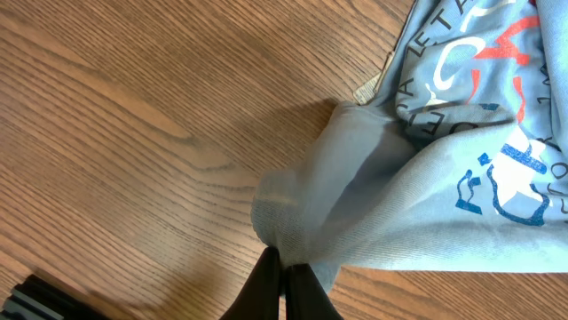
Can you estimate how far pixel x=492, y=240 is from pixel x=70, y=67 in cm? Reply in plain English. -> It comes to 35.7 cm.
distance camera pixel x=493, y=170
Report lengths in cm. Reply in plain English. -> That's 21.8 cm.
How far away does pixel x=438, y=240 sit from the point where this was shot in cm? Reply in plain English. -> 21.4 cm.
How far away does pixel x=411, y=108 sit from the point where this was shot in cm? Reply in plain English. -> I'd say 21.3 cm.
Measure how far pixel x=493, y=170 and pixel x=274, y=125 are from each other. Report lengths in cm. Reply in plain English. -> approx 17.1 cm
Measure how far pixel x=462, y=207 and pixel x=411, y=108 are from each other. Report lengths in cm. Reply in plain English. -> roughly 8.6 cm
